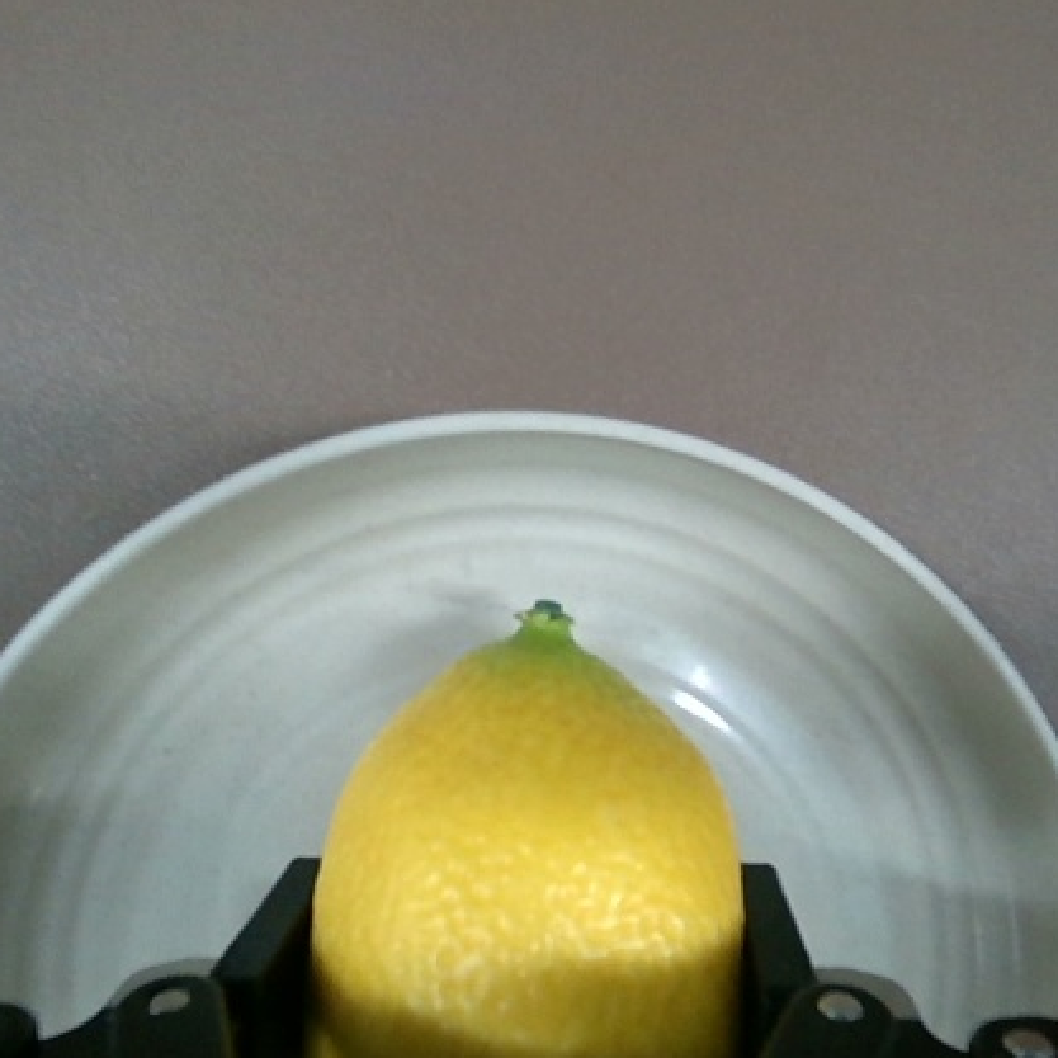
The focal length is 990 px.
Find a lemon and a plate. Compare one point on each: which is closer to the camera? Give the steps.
Lemon: at (526, 940), depth ≈ 11.4 cm
Plate: at (161, 742), depth ≈ 15.9 cm
Comparison: 11.4 < 15.9
Closer: lemon
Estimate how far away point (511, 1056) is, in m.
0.111
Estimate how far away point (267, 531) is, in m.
0.153
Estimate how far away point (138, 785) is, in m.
0.159
